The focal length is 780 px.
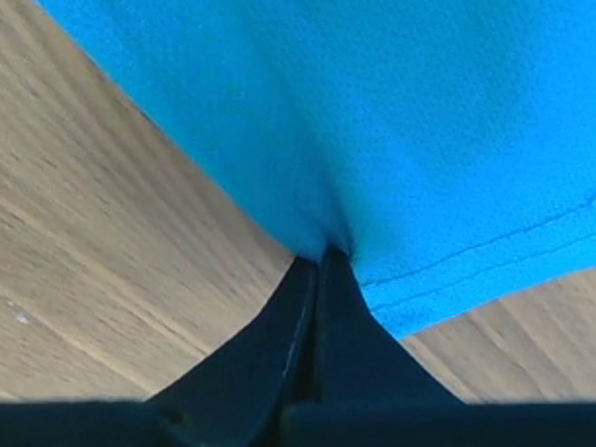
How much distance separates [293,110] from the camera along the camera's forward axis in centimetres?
12.5

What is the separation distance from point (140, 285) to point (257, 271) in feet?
0.076

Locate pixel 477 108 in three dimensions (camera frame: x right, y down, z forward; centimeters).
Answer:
(3.0, -1.9, 12.6)

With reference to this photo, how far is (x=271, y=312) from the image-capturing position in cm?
11.2

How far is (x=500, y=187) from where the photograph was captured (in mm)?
140

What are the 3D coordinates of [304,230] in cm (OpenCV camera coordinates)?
(0.1, 0.1, 14.6)

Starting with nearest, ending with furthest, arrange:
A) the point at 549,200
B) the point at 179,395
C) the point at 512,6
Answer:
the point at 179,395 → the point at 512,6 → the point at 549,200

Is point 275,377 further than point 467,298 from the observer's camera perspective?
No

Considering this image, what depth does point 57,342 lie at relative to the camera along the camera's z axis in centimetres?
16.9

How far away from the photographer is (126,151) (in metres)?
0.129

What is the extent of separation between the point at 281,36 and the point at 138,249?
0.178ft

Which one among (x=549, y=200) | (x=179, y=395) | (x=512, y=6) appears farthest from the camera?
(x=549, y=200)

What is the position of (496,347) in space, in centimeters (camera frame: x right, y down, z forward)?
(4.7, 2.9, 18.1)

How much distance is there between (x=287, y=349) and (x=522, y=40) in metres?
0.059

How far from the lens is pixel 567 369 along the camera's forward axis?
0.191m

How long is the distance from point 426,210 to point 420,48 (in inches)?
1.45

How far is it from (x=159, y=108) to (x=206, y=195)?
0.021 metres

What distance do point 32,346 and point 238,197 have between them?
2.48 inches

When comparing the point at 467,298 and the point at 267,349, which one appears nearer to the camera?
the point at 267,349

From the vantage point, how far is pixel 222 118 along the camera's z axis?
125 millimetres

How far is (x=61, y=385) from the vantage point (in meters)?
0.182

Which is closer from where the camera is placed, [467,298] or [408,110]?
[408,110]

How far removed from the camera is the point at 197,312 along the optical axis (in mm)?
164
